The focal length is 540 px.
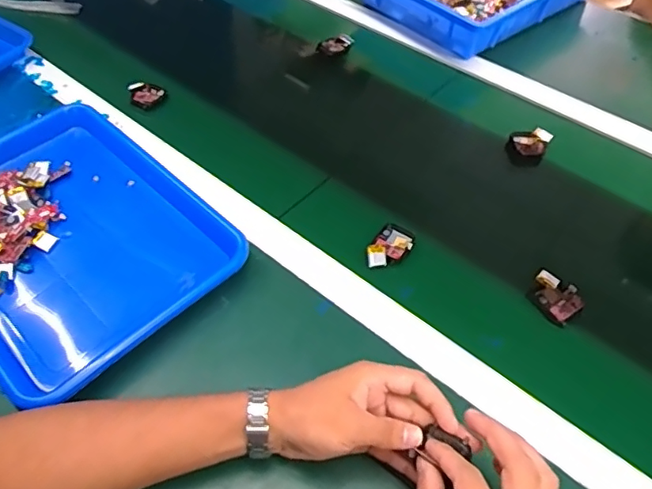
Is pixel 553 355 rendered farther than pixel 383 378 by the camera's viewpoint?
Yes

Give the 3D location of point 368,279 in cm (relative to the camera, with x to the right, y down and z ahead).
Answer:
(4.3, 3.6, 55.7)

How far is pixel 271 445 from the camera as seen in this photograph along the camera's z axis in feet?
1.30

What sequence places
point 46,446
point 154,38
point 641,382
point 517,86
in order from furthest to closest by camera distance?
point 154,38, point 517,86, point 641,382, point 46,446

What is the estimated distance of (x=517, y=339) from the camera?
589 mm

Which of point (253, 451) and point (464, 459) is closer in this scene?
point (464, 459)

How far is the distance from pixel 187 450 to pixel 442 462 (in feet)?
0.59

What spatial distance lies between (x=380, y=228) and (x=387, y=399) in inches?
8.51

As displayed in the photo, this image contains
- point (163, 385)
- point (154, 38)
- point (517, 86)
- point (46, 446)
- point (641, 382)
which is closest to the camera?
point (46, 446)

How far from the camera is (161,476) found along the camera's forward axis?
38.5 centimetres

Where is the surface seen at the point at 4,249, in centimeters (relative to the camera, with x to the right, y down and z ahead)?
(-32.3, 0.5, 51.7)

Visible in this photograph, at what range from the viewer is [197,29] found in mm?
1389

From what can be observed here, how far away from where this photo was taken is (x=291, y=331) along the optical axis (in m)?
0.52

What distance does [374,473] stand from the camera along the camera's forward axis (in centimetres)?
43.6

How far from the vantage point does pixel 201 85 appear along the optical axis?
1514mm

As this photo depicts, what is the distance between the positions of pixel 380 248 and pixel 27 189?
38.5cm

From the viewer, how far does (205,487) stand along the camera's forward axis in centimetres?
41.4

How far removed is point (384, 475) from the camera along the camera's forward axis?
1.427 feet

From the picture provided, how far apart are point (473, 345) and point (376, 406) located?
0.22 metres

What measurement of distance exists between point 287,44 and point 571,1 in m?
0.57

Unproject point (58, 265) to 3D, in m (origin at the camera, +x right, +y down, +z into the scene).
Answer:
(-0.270, 0.021, 0.523)

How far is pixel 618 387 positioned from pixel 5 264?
24.22 inches
